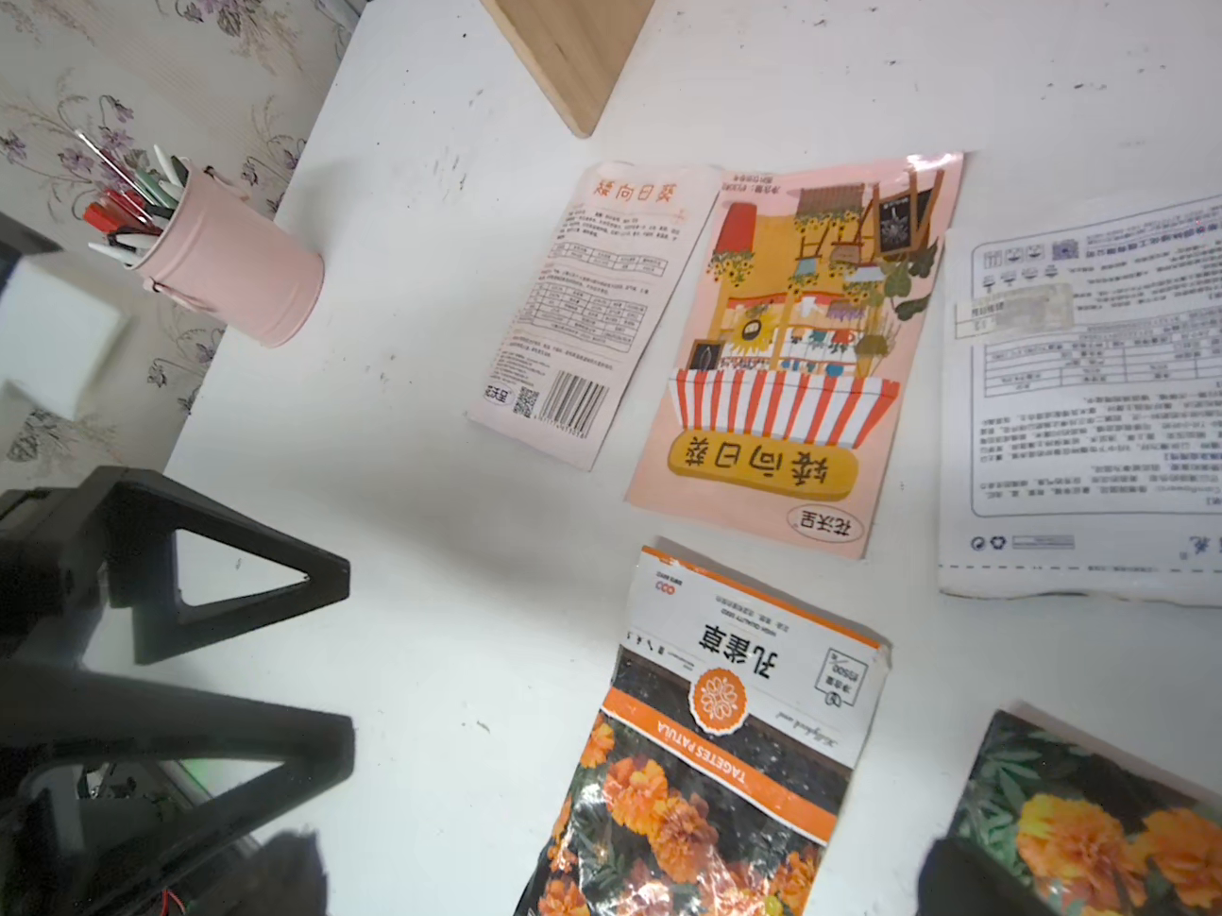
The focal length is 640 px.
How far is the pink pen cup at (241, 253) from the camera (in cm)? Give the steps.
True size ≈ 8.5 cm
Edge pixels: (208, 314), (262, 216)
Size in pixels = √((262 − 208)² + (314 − 216)²) = 112 px
Distance = focal length × true size ÷ size in pixels = 640 × 8.5 ÷ 112 = 48.6 cm
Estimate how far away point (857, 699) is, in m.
0.234
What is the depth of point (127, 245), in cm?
48.1
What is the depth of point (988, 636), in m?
0.219
